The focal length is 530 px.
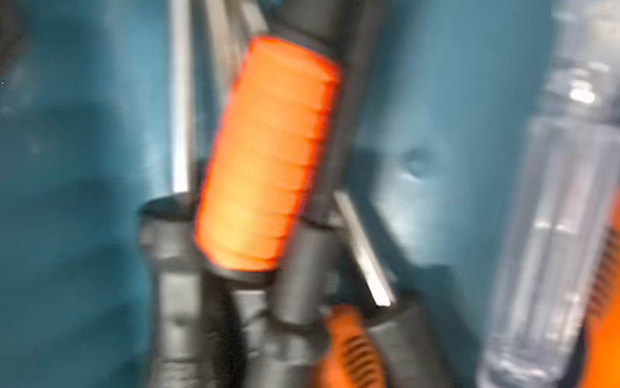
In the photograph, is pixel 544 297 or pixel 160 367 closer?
pixel 544 297

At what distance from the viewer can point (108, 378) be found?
0.456 feet

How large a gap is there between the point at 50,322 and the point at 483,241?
10.1 centimetres

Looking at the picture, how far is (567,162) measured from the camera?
0.301ft

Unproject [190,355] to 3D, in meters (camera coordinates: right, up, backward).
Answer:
(-0.030, -0.038, -0.131)

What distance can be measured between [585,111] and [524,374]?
4.8 cm

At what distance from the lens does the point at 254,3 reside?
0.119m

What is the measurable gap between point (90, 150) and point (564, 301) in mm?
105

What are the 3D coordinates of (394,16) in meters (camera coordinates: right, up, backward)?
(0.018, 0.032, -0.114)

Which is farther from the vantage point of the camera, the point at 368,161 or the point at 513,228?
the point at 368,161

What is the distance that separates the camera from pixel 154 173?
0.138 meters

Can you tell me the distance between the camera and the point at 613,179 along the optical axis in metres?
0.091

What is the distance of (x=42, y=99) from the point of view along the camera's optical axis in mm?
112

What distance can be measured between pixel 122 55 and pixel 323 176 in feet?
0.164

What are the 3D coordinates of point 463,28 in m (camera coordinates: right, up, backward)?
(0.031, 0.029, -0.110)

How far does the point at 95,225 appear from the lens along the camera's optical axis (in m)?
0.131

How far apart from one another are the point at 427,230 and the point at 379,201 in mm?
13

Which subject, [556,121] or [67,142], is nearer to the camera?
[556,121]

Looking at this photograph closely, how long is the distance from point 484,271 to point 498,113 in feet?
0.110

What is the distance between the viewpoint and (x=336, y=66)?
106mm

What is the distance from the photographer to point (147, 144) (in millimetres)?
135
